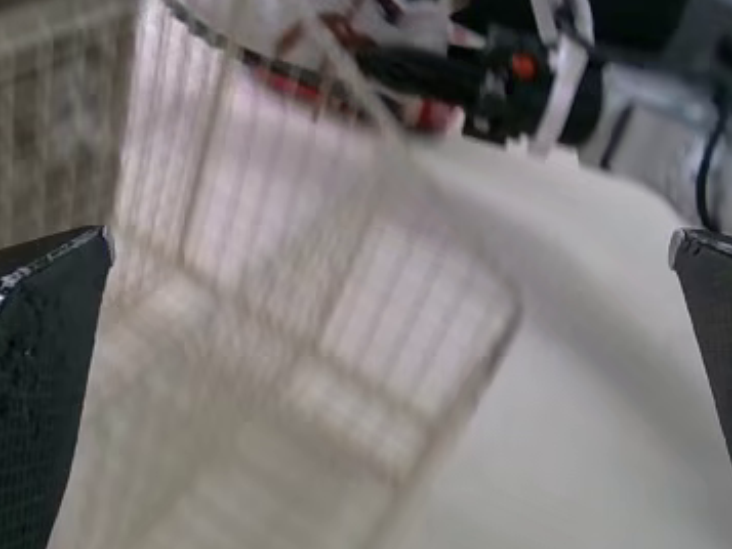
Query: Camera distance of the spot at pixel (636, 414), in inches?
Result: roughly 16.9 in
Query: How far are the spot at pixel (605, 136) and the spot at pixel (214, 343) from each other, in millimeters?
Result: roughly 247 mm
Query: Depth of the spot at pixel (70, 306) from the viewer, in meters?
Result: roughly 0.086 m
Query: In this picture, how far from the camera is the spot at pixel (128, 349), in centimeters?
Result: roughly 35.8 cm
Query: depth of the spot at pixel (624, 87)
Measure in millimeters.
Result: roughly 441 mm
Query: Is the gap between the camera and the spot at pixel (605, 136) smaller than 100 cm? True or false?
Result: true
